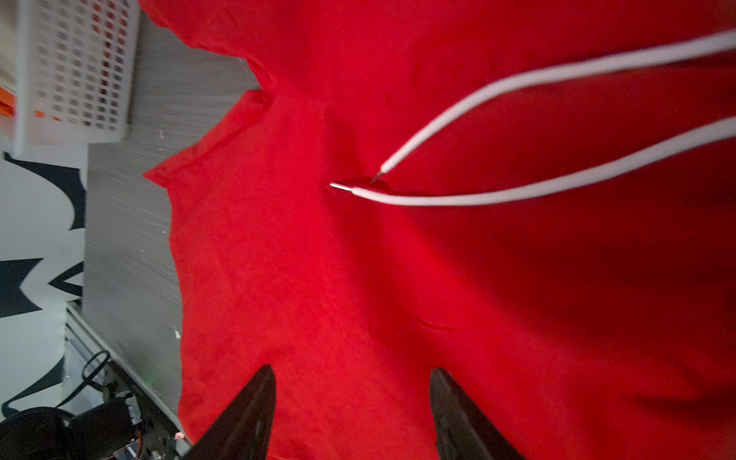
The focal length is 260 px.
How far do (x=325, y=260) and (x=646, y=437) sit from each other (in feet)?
0.61

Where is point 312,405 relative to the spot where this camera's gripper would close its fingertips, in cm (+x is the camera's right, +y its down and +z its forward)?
(-3.2, 8.4, 11.9)

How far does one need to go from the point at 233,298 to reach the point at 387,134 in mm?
207

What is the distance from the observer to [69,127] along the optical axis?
1.022ft

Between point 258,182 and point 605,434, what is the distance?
0.890 feet

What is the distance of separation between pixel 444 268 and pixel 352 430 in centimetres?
13.6

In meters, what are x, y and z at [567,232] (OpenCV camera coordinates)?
(0.113, 0.000, 0.135)

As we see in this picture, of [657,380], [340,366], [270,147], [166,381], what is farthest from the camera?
[166,381]

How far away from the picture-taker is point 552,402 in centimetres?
13.7

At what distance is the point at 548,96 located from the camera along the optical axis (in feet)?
0.43

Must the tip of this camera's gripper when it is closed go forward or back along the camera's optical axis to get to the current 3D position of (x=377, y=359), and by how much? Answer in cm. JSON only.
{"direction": "forward", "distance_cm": 8.4}

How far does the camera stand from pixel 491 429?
0.201 feet

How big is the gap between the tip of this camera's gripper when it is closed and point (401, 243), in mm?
95

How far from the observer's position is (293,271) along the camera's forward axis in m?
0.22

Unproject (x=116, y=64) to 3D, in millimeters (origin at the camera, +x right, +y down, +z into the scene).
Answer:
(-301, -202, 330)

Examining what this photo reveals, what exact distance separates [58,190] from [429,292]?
26.99 inches

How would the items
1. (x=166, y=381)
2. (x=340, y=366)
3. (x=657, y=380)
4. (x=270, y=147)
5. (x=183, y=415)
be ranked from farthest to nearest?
(x=166, y=381) > (x=183, y=415) > (x=270, y=147) > (x=340, y=366) > (x=657, y=380)

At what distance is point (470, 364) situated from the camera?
15.8 centimetres

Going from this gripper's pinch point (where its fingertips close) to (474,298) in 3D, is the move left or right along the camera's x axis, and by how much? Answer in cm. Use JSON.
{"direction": "right", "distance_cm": 7.3}

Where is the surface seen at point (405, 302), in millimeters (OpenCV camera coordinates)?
(35, 44, 173)

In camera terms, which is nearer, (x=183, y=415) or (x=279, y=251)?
(x=279, y=251)

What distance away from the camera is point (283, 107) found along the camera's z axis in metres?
0.21

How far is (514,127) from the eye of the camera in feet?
0.46

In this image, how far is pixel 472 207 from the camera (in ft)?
0.50

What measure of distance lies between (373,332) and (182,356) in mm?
268

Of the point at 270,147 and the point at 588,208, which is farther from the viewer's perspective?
the point at 270,147

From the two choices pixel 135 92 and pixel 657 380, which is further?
pixel 135 92
